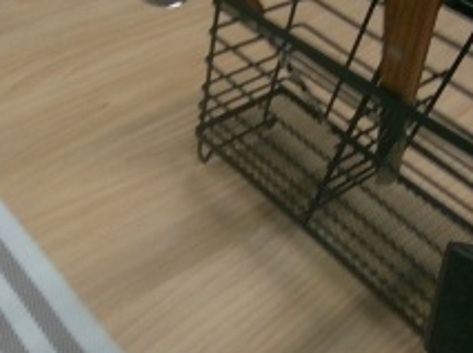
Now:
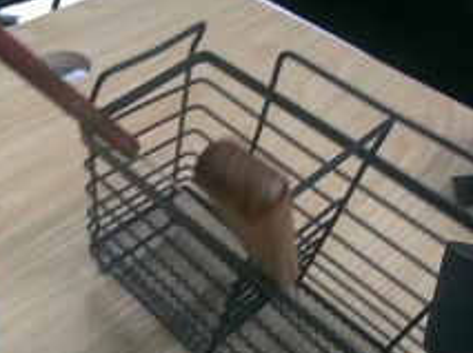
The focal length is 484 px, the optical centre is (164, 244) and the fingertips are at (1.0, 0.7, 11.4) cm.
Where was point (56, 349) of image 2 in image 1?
[160, 216]
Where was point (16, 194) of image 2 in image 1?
[123, 94]
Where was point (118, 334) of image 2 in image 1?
[216, 210]
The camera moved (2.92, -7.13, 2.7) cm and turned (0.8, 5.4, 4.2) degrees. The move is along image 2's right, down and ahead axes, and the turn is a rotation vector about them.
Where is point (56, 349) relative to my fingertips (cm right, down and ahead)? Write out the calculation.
Match in image 1: (160, 216)
Lens distortion: small
Corrected for the turn = (160, 216) rotated by (-0.8, -5.4, -4.2) degrees = (112, 225)
Disparity in y = 225 - 349 = -124 px
Pixels from centre = 225 - 244 = -19 px
Depth = (focal length * move down - pixels from centre * move ahead) / disparity = (484 * (-7.13) - (-19) * 2.7) / (-124) = (-3450.92 - (-51.3)) / (-124) = -3399.62 / (-124) = 27.4 cm
Right of the camera = (x - centre x) * depth / focal length = (56 - 164) * 27.4 / 484 = -6.1 cm
Down from the camera = (y - centre y) * depth / focal length = (349 - 244) * 27.4 / 484 = 5.9 cm
From the fingertips = (right, down, depth) - fingertips = (-6.1, 5.9, 27.4) - (1.0, 0.7, 11.4) = (-7.1, 5.2, 16.0) cm
If I closed now, would that point be between the fingertips? no
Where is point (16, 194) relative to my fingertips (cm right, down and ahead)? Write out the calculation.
Match in image 1: (123, 94)
Lens distortion: small
Corrected for the turn = (123, 94) rotated by (-0.8, -5.4, -4.2) degrees = (66, 105)
Disparity in y = 105 - 194 = -89 px
Pixels from centre = 105 - 244 = -139 px
Depth = (focal length * move down - pixels from centre * move ahead) / disparity = (484 * (-7.13) - (-139) * 2.7) / (-89) = (-3450.92 - (-375.3)) / (-89) = -3075.62 / (-89) = 34.6 cm
Right of the camera = (x - centre x) * depth / focal length = (16 - 164) * 34.6 / 484 = -10.6 cm
Down from the camera = (y - centre y) * depth / focal length = (194 - 244) * 34.6 / 484 = -3.6 cm
From the fingertips = (right, down, depth) - fingertips = (-10.6, -3.6, 34.6) - (1.0, 0.7, 11.4) = (-11.6, -4.3, 23.2) cm
If I closed now, would that point be between the fingertips? no
